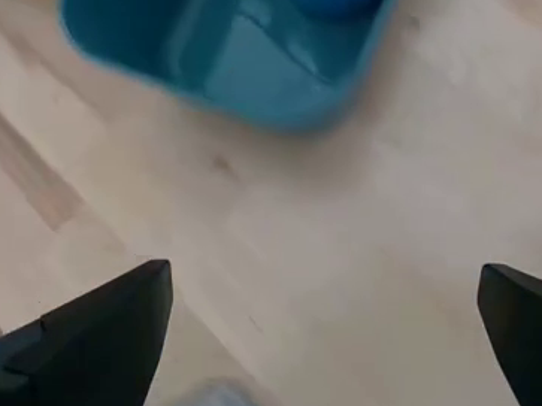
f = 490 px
The remaining forward travel before the fingers are even with the blue tray at (178, 9) is 209 mm.
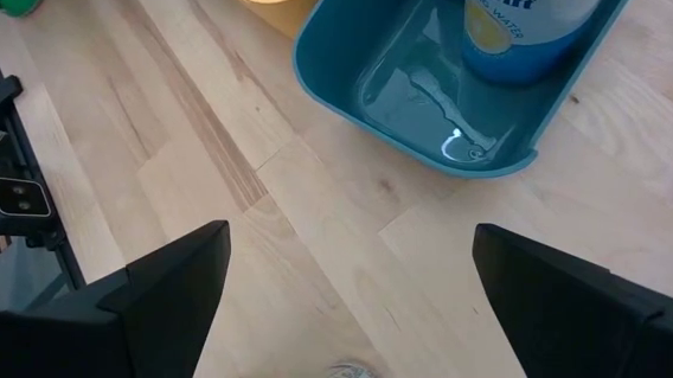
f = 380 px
The remaining forward travel before the fingers are even with the blue tray at (379, 68) is 198 mm.
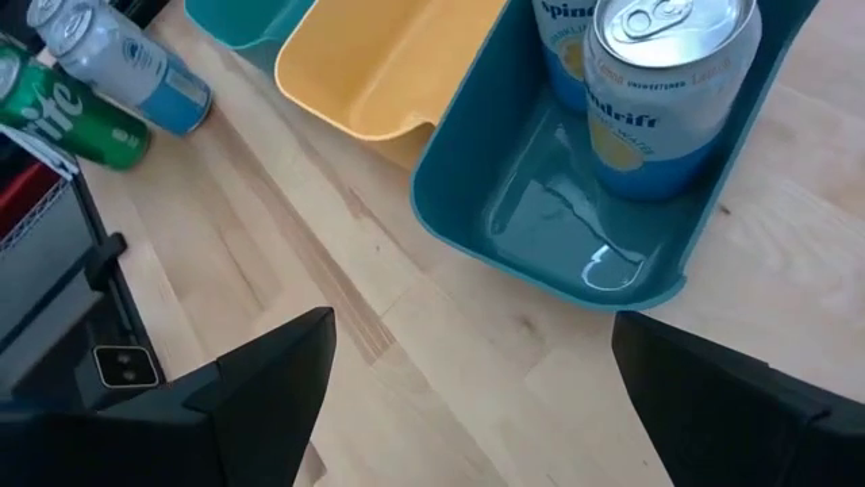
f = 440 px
The remaining forward travel before the fingers are even with the silver can at (100, 46) is 302 mm.
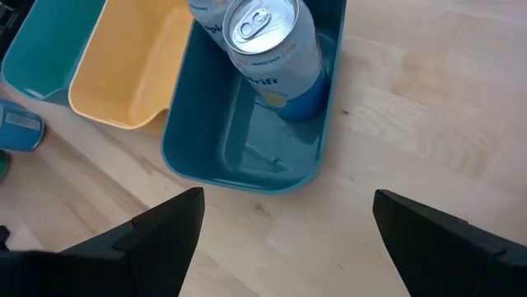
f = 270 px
The remaining forward travel before the fingers are even with the silver can at (211, 11) is 137 mm.
